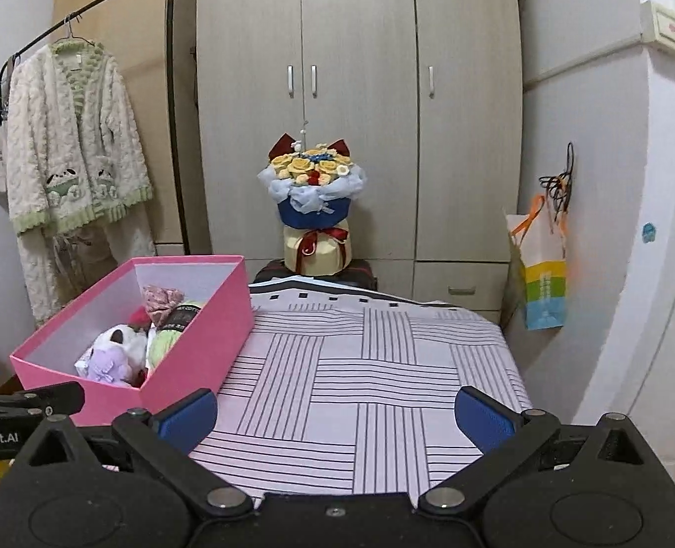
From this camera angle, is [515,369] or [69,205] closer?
[515,369]

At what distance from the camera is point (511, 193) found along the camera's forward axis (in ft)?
3.722

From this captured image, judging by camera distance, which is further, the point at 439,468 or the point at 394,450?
the point at 394,450

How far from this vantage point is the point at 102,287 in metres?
0.461

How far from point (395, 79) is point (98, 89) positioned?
1005 mm

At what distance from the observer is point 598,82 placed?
582 mm

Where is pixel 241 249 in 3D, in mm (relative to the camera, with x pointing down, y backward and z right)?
(-89, -1273, -338)

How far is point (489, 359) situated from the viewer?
0.483 metres

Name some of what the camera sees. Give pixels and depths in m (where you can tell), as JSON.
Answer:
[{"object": "floral cloth", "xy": [158, 302], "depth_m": 0.438}, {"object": "striped bed cover", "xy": [365, 375], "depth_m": 0.451}, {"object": "green yarn ball", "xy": [166, 343]}, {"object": "grey wardrobe", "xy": [359, 112], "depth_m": 1.081}, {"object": "colourful bag", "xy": [540, 270], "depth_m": 0.747}, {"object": "flower bouquet", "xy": [312, 197], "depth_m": 0.906}]

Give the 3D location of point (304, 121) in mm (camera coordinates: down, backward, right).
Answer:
(-485, -1103, -102)

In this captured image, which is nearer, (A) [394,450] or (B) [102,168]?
(A) [394,450]

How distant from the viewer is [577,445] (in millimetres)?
71

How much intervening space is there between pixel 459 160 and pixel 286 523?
47.57 inches

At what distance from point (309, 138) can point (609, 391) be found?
1086 mm

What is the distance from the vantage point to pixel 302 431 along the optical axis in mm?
365

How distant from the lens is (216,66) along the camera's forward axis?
103.6 centimetres

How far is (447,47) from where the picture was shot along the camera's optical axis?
97.4 cm

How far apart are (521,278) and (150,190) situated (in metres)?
1.244
